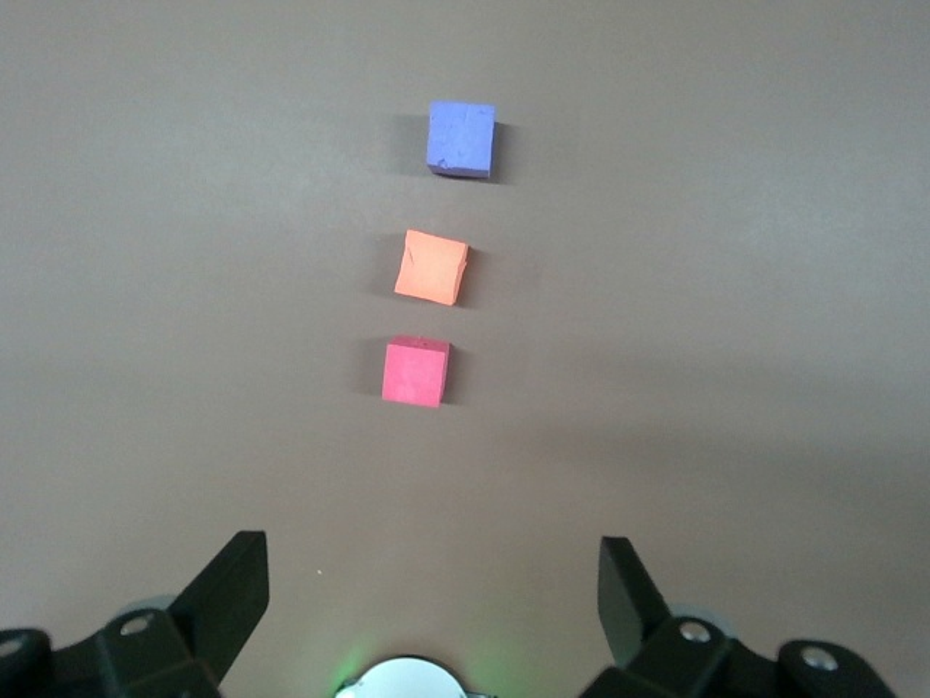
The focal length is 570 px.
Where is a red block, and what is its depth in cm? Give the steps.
Pixel: (417, 359)
Opposite edges: (409, 404), (420, 337)
Span in pixels = √((420 - 409)² + (404 - 337)²) = 68 px
Actual span ≈ 7.0 cm
Distance = focal length · actual span / span in pixels = 570 · 7.0 / 68 = 58.7 cm
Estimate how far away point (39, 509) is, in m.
0.68
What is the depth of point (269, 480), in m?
0.66
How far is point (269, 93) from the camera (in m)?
0.59
